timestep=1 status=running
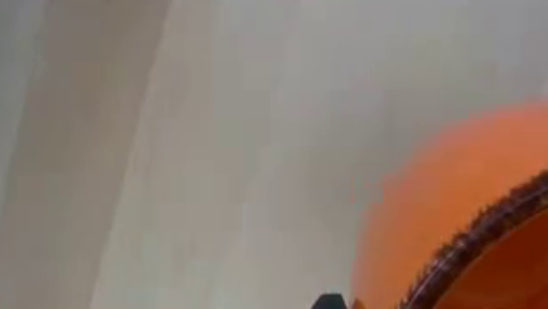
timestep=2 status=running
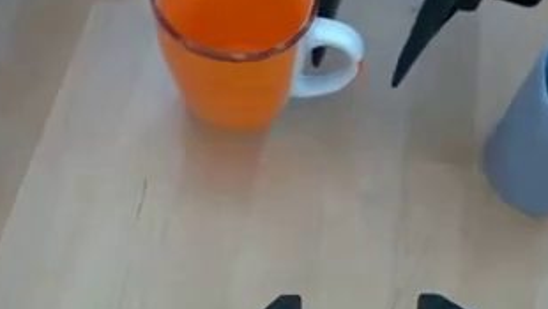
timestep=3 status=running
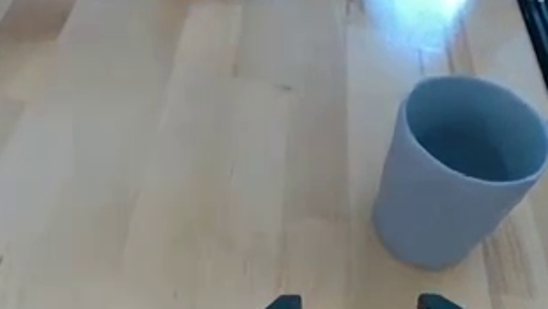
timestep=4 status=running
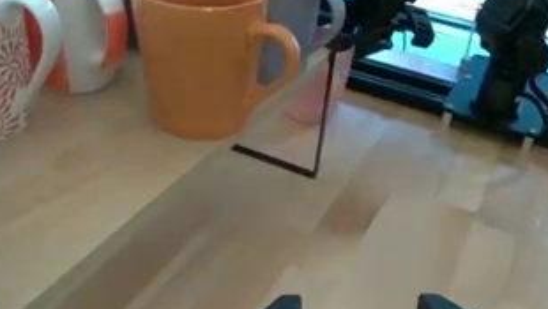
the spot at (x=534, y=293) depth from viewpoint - 51.4 cm.
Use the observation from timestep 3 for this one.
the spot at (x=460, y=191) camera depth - 31.1 cm.
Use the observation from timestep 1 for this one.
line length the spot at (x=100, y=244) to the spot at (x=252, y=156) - 7.3 cm.
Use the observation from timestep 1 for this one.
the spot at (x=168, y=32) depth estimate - 22.7 cm.
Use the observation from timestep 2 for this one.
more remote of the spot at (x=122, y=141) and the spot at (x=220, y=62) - The spot at (x=122, y=141).
